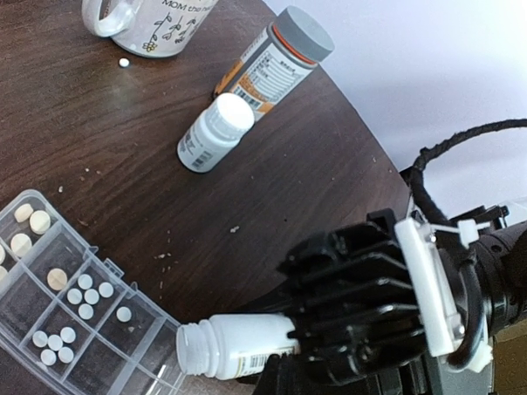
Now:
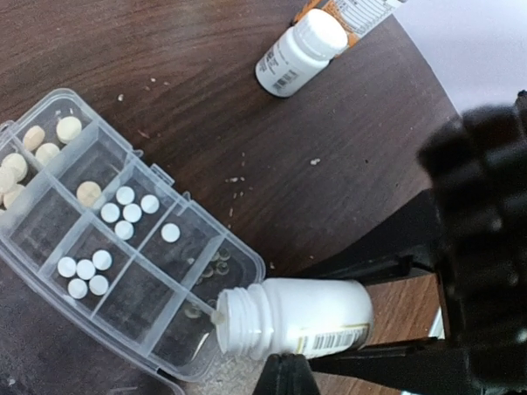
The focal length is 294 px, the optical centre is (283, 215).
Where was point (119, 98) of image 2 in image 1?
[60, 190]
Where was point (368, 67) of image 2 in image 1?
[289, 125]
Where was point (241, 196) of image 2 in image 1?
[169, 270]
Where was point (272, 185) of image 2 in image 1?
[196, 256]
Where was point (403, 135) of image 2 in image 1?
[324, 187]
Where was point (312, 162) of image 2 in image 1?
[232, 230]
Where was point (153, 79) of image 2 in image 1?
[87, 169]
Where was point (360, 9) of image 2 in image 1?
[271, 80]
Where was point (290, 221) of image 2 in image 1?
[214, 286]
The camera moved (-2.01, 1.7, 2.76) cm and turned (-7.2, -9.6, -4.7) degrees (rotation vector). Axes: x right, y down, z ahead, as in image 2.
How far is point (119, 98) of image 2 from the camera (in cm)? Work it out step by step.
Same point in image 1: (60, 190)
Lens distortion: too large to triangulate
Depth ≈ 12.6 cm
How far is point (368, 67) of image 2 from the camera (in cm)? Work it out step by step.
Same point in image 1: (289, 125)
Lens distortion: too large to triangulate
Depth ≈ 26.9 cm
